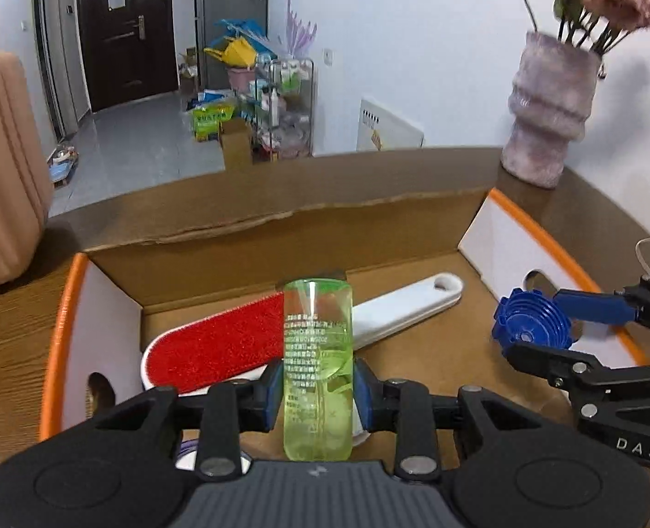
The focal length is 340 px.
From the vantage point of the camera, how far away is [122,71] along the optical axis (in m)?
3.13

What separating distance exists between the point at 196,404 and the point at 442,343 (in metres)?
0.19

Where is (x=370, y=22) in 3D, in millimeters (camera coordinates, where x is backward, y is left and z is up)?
(-1091, -178, 946)

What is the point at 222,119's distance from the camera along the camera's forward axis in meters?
2.24

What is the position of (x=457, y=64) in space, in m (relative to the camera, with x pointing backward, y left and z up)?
(-0.798, -0.372, 0.567)

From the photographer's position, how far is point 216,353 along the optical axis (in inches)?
7.20

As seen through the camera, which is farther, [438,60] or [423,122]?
[423,122]

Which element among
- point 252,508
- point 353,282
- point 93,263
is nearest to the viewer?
point 252,508

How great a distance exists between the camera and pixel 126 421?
74mm

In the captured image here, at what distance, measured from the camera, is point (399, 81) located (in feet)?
3.48

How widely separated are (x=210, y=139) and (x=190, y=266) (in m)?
2.41

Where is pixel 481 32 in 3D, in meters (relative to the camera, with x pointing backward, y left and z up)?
(-0.675, -0.407, 0.608)

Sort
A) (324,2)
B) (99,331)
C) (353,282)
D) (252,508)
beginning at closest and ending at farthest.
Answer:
(252,508) < (99,331) < (353,282) < (324,2)

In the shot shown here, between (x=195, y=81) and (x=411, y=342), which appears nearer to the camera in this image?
(x=411, y=342)

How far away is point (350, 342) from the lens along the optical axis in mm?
139

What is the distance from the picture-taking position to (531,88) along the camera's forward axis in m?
0.38

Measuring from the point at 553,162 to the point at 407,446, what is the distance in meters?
0.53

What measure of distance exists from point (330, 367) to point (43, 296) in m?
0.29

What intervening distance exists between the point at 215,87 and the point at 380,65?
178.7 cm

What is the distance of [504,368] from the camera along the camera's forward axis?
21.6 cm

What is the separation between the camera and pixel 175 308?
0.777 ft

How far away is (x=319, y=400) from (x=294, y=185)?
0.30 metres
